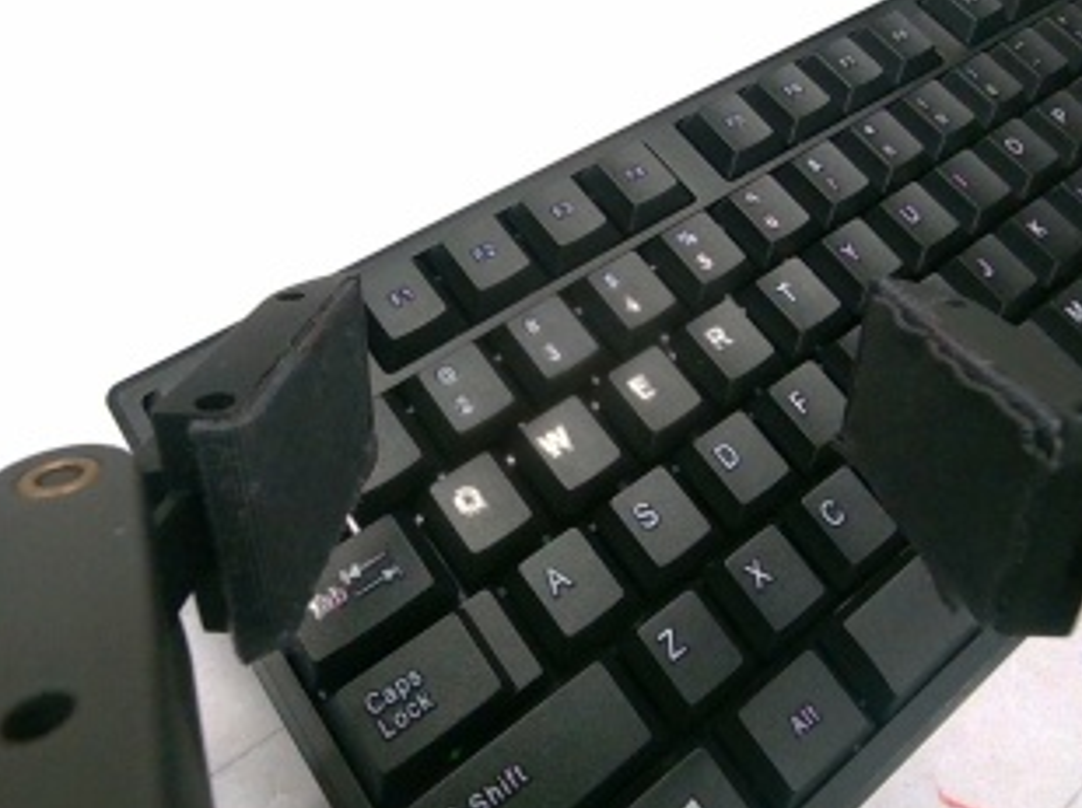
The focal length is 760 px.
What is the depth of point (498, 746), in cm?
11.1
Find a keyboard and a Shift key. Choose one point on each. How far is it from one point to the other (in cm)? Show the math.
Keyboard: at (628, 631), depth ≈ 12.2 cm
Shift key: at (541, 774), depth ≈ 11.0 cm
Offset in the image plane ≈ 2.2 cm
Depth offset = 12.2 − 11.0 = 1.2 cm
Straight-line distance = √(offset in the image plane² + depth offset²) = √(2.2² + 1.2²) = 2.5 cm
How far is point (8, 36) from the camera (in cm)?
18.4
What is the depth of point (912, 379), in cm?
8.6
